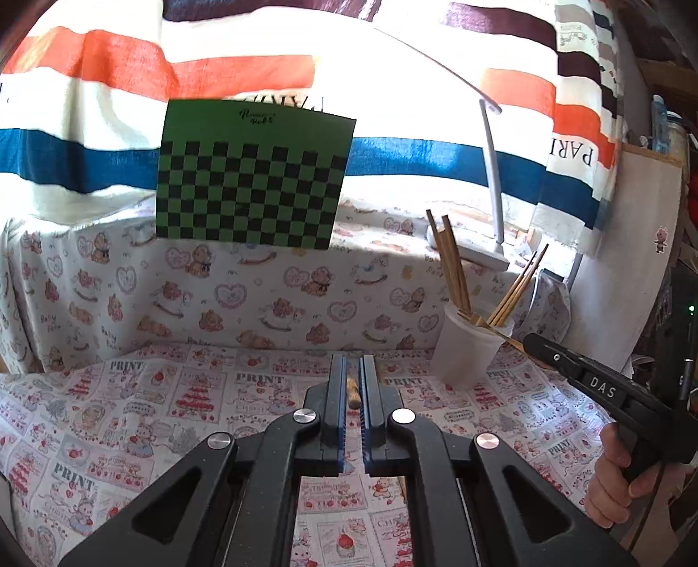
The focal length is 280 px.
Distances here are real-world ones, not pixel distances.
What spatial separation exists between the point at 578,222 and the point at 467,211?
0.727ft

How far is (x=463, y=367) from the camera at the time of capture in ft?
1.028

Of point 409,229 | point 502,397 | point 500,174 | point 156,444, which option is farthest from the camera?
point 409,229

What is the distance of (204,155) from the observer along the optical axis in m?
0.192

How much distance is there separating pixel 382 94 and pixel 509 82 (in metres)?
0.198

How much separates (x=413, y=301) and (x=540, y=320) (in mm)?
343

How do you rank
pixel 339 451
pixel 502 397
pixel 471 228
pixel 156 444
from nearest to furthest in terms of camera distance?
pixel 339 451, pixel 156 444, pixel 502 397, pixel 471 228

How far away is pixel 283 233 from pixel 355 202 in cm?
17.5

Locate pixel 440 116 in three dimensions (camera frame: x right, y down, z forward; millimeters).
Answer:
(139, -257, 348)

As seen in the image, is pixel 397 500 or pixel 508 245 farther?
pixel 508 245

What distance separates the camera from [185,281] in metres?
0.259

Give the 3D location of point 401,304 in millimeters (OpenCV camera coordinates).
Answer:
(68, 27, 348)

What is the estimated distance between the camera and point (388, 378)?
325 mm

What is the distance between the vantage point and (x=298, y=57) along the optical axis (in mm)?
256

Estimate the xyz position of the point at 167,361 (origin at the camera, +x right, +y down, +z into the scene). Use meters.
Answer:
(-0.206, 0.087, 0.252)

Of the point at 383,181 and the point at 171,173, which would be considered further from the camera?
the point at 383,181

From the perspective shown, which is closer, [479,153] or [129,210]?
[129,210]

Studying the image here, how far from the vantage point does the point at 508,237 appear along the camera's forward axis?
1.720 ft

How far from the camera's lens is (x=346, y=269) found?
1.004 ft

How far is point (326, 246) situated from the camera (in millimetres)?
265

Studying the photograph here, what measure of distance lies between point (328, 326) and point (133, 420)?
24.8 cm

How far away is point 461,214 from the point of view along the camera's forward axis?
1.571 feet

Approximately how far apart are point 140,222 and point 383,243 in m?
0.287
